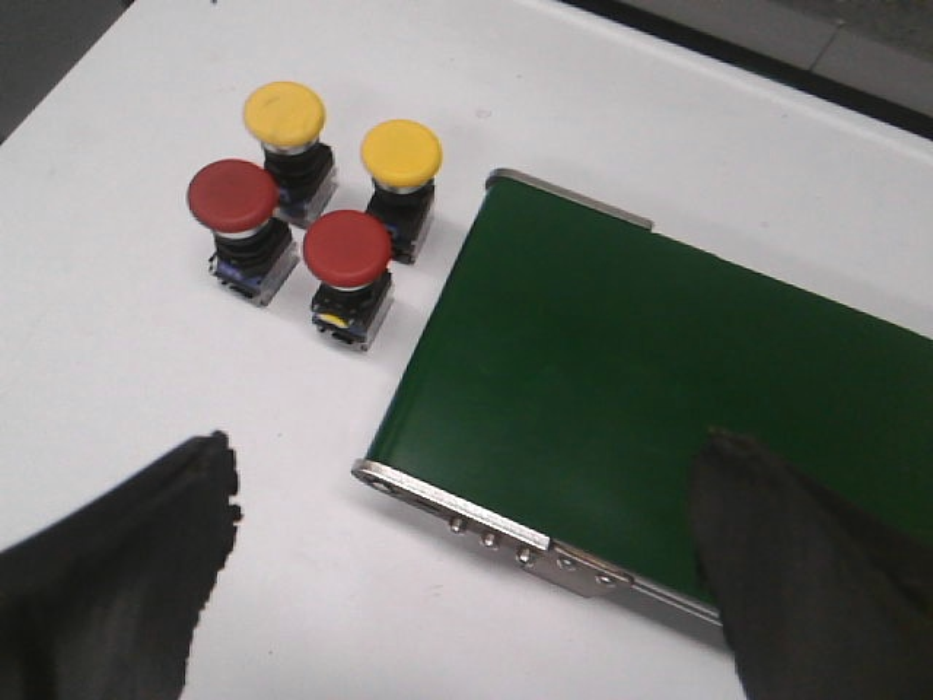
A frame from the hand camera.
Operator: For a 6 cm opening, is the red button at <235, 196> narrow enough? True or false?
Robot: true
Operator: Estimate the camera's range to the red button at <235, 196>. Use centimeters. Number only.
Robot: 31.8
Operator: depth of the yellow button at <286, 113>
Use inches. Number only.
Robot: 13.5
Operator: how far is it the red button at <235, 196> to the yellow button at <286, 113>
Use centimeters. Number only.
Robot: 5.2
